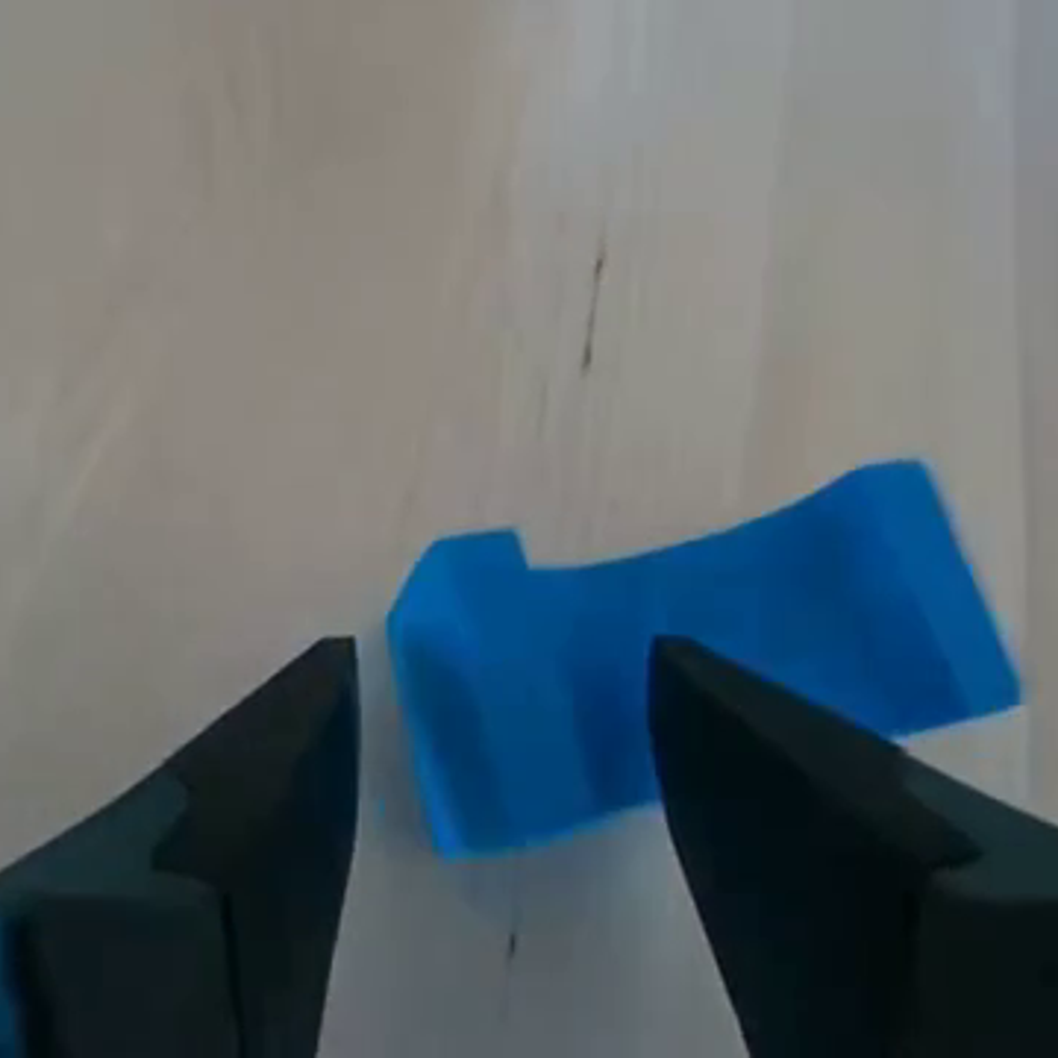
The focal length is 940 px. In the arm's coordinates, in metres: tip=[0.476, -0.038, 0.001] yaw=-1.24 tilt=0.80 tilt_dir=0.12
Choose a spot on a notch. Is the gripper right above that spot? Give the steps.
Notch: at (509, 683)
Spot straight below the gripper: (519, 686)
Gap right in the picture ~ -0.002 m
Gap up in the picture ~ 0.000 m
Picture right, in the arm's axes = (cos(yaw), sin(yaw)) = (cos(-1.24), sin(-1.24)) = (0.325, -0.946)
Picture up, in the arm's axes = (-sin(yaw), cos(yaw)) = (0.946, 0.325)
Move = gap right * picture right + gap up * picture up = -0.002 * (0.325, -0.946) + 0.000 * (0.946, 0.325) = (-0.001, 0.002) m
Target = tip + move = (0.476, -0.038) + (-0.001, 0.002) = (0.475, -0.036) m
Distance to move = sqrt((-0.001)**2 + 0.002**2) = 0.002 m
Lined up (within 0.02 m)? 0.002 < 0.02, so yes
